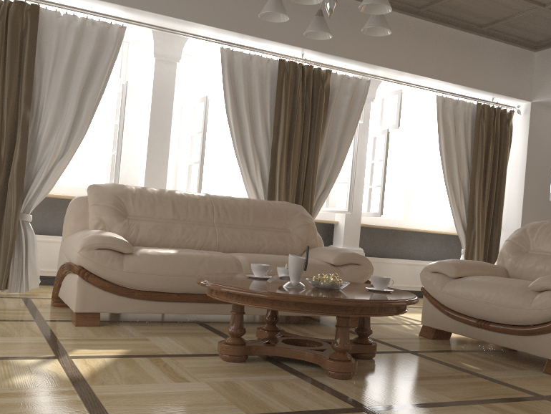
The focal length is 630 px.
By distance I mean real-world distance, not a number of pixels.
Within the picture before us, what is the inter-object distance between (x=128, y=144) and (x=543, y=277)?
387cm

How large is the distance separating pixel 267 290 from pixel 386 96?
4422mm

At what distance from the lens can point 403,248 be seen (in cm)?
735

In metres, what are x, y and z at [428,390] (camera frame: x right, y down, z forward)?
(0.70, 0.84, 2.85)

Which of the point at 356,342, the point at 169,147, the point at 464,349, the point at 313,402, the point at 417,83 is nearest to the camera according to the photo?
the point at 313,402

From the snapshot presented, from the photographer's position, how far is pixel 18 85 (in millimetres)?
4858

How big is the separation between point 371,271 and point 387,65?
7.90 feet

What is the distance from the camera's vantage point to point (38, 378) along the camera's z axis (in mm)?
2533

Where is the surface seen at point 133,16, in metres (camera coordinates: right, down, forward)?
(-1.16, -1.56, 5.28)

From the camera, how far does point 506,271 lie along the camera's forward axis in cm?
448

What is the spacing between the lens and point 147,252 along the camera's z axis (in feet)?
13.0

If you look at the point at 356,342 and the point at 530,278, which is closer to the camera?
the point at 356,342

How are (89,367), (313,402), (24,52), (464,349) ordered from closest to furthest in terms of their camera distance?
(313,402) → (89,367) → (464,349) → (24,52)

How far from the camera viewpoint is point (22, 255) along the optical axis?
4.87 m

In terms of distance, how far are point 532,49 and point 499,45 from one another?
44 cm

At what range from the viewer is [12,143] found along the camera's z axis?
15.9 feet

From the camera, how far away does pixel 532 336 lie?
3.60 m

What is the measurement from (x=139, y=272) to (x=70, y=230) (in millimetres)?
779

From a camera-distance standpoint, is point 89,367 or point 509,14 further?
point 509,14

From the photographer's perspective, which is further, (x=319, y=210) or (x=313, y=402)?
(x=319, y=210)

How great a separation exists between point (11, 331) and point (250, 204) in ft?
6.81

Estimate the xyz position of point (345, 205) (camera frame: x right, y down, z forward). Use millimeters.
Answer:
(726, -18, 6589)

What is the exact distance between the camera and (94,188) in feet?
14.8
